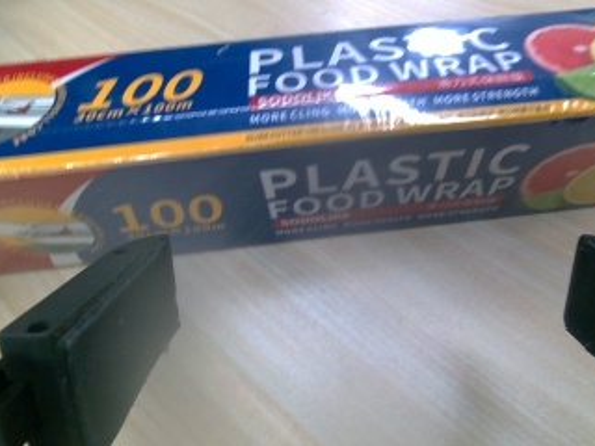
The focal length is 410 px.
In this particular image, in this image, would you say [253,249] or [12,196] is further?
[253,249]

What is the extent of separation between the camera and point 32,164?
11.7 cm

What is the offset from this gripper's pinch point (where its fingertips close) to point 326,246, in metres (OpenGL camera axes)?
(-0.007, -0.002, -0.042)

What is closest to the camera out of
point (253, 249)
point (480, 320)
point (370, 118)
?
point (370, 118)

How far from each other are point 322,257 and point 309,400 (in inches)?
1.96

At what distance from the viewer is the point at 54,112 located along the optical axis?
0.13 metres

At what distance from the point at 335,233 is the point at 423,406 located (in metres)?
0.07

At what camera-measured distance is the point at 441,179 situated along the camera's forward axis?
0.13 m

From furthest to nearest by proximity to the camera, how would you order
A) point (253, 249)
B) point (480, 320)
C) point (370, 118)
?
point (253, 249)
point (480, 320)
point (370, 118)

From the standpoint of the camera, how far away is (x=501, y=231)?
0.15 meters

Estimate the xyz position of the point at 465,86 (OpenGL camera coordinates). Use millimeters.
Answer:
(50, 41, -117)

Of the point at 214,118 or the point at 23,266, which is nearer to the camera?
the point at 214,118

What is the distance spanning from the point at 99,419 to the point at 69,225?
3.47 inches

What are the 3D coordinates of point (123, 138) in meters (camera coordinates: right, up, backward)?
(-0.049, 0.024, -0.119)

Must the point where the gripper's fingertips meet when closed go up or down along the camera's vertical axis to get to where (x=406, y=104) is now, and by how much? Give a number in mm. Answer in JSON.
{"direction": "up", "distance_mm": 41}

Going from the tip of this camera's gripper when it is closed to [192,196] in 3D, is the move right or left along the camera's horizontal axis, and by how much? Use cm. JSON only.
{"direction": "left", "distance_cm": 5.1}

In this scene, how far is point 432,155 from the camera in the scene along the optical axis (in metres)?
0.12

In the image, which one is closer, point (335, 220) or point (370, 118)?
point (370, 118)

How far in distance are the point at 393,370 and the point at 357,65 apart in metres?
0.10

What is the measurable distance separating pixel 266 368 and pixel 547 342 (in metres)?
0.09

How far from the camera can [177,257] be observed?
0.512ft

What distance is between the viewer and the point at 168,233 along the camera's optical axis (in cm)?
14.4

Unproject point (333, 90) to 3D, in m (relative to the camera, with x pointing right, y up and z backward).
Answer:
(0.011, 0.040, -0.121)

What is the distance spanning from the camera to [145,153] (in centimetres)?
11.6

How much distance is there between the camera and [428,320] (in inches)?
5.35

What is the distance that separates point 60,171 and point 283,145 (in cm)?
6.2

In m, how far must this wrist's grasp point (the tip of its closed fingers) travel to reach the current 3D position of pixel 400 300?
0.04
